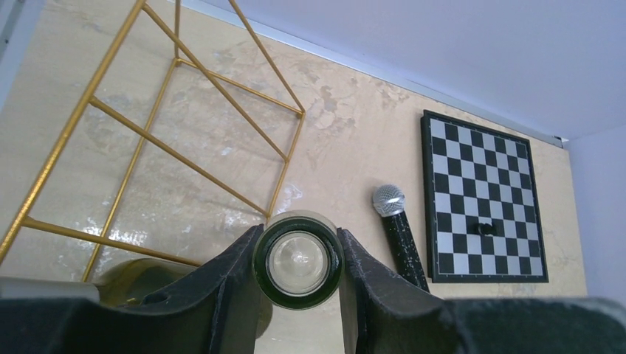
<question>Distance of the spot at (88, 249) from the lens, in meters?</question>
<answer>0.357</answer>
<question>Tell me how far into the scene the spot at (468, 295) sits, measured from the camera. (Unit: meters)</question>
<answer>0.578</answer>
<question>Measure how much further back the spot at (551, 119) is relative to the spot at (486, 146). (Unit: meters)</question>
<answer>0.107</answer>
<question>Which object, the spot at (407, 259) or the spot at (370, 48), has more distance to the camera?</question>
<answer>spot at (370, 48)</answer>
